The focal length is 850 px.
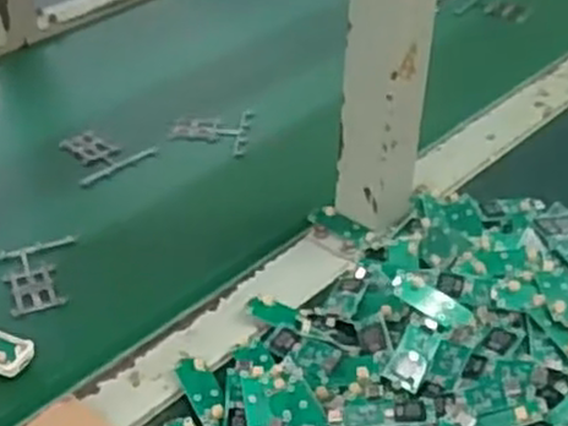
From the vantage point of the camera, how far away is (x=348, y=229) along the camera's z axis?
0.587 m

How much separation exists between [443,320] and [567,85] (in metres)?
0.365

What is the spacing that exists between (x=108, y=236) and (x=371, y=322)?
0.701 ft

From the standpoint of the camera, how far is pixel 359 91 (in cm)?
53.6

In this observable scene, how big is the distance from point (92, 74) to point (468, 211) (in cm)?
42.2

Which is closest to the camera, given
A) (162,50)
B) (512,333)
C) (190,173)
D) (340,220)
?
(512,333)

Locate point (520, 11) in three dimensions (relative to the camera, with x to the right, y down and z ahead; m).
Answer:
(0.244, -0.208, 0.898)

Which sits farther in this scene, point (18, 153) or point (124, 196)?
point (18, 153)

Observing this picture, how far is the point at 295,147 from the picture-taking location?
2.241 feet

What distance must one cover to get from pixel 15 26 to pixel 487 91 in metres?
0.444

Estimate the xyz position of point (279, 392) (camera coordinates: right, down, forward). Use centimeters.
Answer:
(-0.2, 9.5, 45.3)

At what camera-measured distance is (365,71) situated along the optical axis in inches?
20.65

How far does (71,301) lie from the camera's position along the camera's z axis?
53.8cm

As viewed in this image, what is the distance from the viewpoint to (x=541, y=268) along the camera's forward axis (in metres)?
0.507

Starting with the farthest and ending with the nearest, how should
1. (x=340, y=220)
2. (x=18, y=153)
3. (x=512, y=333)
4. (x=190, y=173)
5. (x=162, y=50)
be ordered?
(x=162, y=50), (x=18, y=153), (x=190, y=173), (x=340, y=220), (x=512, y=333)

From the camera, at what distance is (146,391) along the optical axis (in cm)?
47.2

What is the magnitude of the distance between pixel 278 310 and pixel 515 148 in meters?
0.268

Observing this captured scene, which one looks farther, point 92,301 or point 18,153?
point 18,153

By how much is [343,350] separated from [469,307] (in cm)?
7.7

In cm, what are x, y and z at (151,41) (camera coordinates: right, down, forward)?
(-13.8, -17.8, 88.0)

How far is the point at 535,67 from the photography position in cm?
79.9

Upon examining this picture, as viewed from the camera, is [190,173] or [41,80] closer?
[190,173]

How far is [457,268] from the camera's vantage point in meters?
0.515
